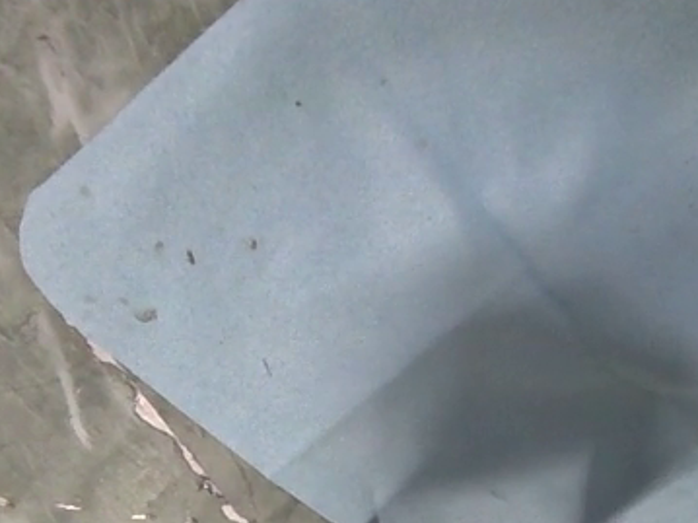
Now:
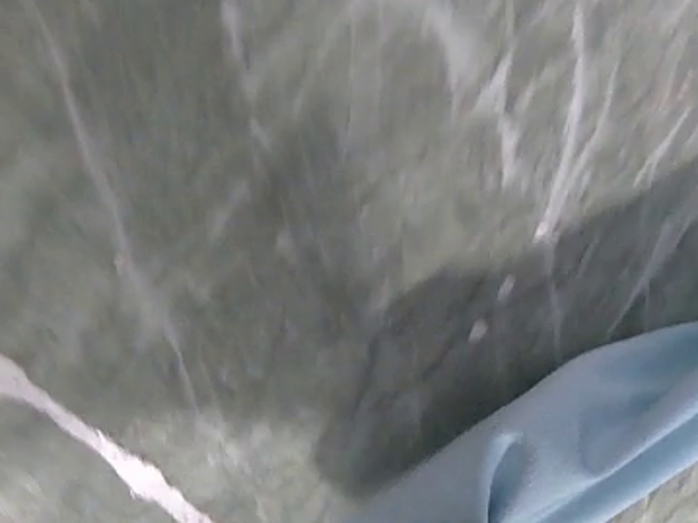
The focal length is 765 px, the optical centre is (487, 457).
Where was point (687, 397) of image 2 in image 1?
moved
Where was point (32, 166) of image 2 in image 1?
out of view
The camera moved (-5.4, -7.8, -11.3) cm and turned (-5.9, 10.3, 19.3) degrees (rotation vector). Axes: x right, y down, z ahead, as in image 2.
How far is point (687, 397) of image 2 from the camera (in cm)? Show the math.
In image 1: it moved, so can't triangulate
Depth by eye: about 16.5 cm
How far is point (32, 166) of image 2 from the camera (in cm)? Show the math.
In image 1: out of view, so can't triangulate
Depth by eye: about 10.7 cm
